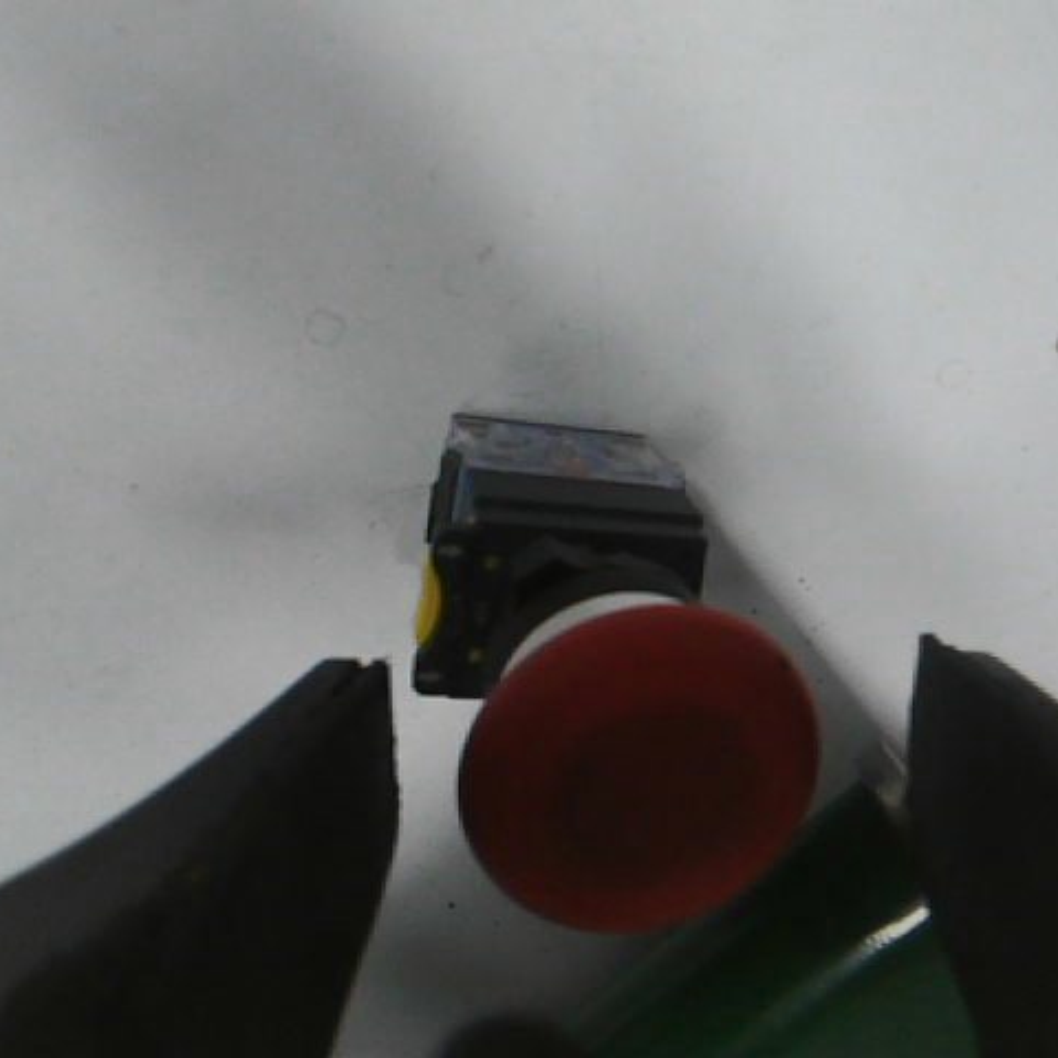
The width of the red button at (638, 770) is 3.7 centimetres.
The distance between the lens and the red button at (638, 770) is 11.0 centimetres.
